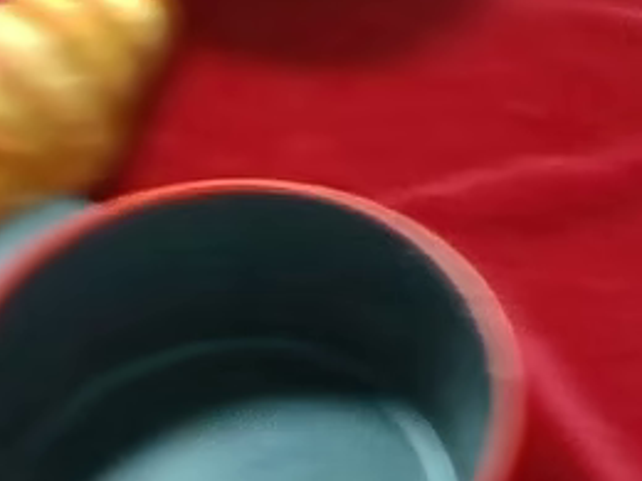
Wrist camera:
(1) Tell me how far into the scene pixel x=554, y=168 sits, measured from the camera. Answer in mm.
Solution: Its depth is about 532 mm.
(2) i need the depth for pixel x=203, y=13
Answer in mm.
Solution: About 582 mm.
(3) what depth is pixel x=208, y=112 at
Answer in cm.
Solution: Pixel x=208, y=112 sits about 54.6 cm away.
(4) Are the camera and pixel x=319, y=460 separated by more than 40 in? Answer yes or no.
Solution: no
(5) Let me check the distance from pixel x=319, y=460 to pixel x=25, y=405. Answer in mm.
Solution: Best guess: 84 mm.
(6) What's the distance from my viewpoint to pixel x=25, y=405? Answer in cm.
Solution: 43.0 cm.
